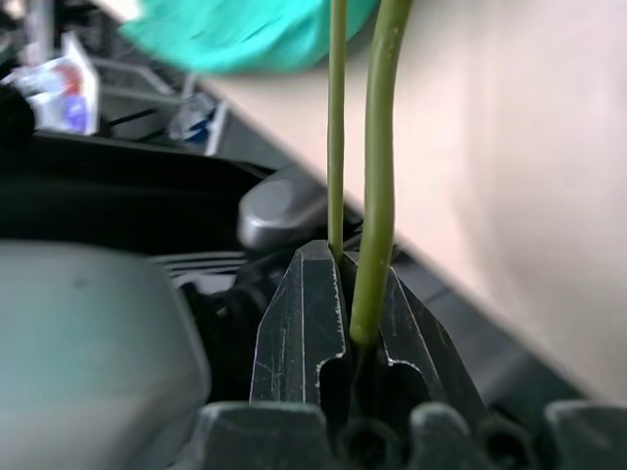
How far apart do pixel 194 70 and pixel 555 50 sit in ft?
0.71

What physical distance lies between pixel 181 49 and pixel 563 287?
0.883 feet

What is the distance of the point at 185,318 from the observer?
0.28m

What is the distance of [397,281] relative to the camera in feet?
0.24

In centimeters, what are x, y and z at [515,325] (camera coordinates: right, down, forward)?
(6.6, 2.9, 12.4)

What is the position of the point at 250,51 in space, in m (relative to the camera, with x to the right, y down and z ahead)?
(-0.031, -0.093, 0.197)

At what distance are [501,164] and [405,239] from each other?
45mm

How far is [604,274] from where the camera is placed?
10.4cm

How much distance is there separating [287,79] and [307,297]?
0.520ft

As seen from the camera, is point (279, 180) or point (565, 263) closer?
point (565, 263)

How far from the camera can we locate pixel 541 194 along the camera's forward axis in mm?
115

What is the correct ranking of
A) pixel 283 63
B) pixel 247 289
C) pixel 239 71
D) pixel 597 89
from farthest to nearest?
1. pixel 247 289
2. pixel 239 71
3. pixel 283 63
4. pixel 597 89

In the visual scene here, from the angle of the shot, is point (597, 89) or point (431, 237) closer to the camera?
point (597, 89)

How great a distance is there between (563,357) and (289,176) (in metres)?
0.36

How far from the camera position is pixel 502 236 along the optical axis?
0.410 ft

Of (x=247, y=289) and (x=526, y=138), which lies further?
(x=247, y=289)

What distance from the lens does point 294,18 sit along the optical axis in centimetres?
17.7

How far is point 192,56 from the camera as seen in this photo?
0.841ft

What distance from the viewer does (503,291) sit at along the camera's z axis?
0.13m

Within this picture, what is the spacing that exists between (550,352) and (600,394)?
0.049 feet

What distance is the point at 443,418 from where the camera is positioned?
4.9 centimetres

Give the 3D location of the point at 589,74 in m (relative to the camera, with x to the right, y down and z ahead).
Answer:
(0.075, -0.043, 0.104)

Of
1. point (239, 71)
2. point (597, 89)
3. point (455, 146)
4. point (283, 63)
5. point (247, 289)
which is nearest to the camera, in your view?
point (597, 89)
